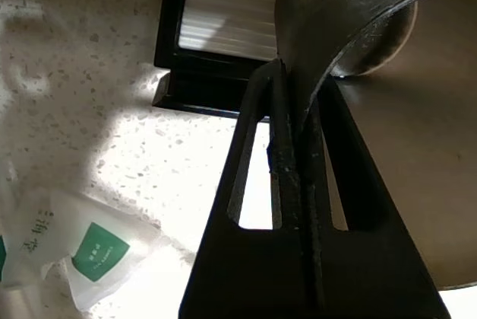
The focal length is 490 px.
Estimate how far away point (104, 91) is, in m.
0.284
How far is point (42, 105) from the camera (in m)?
0.282
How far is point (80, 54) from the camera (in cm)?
27.6
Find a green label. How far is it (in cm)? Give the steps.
Location: (102, 250)
Opposite edges: (84, 275), (111, 234)
Size in pixels = √((111 - 84)² + (275 - 234)²) = 49 px
Actual size ≈ 2.7 cm
Distance = focal length × actual size / size in pixels = 490 × 2.7 / 49 = 27.0 cm
